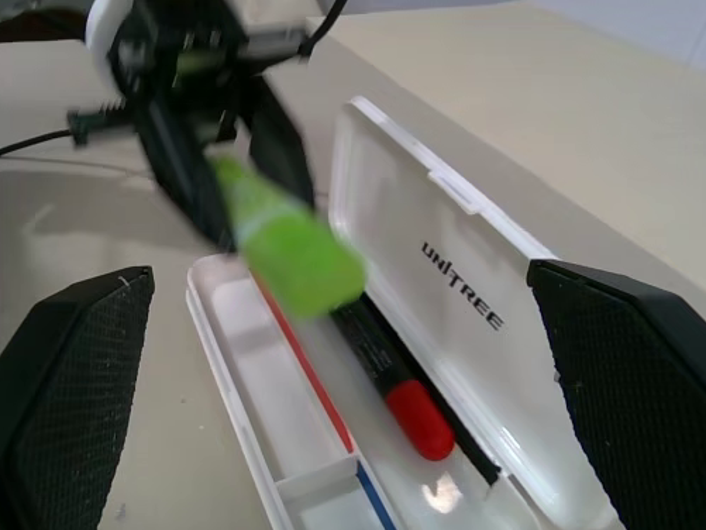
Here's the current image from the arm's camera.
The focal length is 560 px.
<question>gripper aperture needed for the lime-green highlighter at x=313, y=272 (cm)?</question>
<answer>2.7 cm</answer>
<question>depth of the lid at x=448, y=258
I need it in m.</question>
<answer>0.234 m</answer>
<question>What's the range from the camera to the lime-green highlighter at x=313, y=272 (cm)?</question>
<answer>16.7 cm</answer>
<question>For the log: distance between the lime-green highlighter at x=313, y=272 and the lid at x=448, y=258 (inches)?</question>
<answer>3.5 in</answer>
